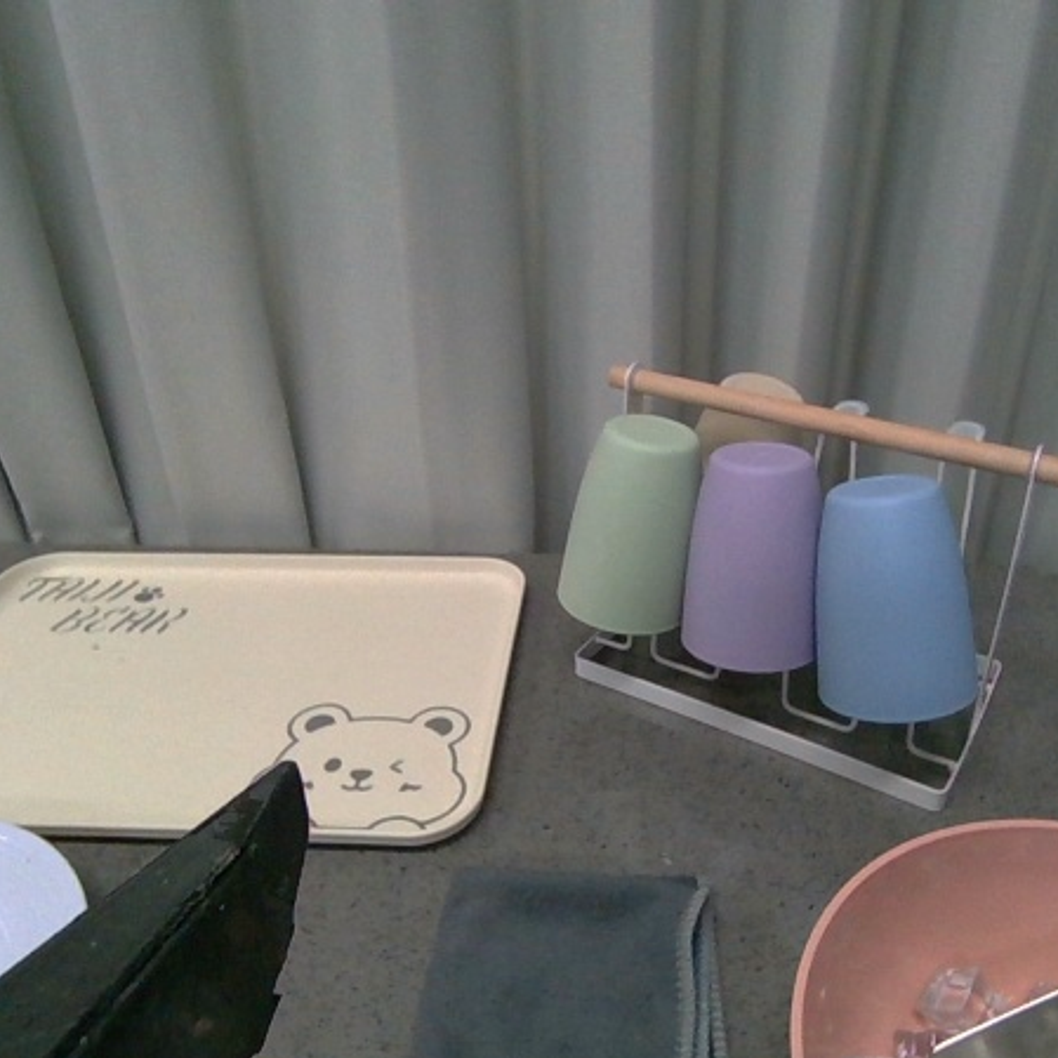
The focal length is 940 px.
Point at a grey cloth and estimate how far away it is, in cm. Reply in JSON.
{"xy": [561, 1002], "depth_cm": 38.3}
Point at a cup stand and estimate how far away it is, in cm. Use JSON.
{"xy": [785, 738], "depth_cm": 52.7}
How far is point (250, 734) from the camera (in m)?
0.544
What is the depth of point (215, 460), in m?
0.687
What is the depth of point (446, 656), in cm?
61.3
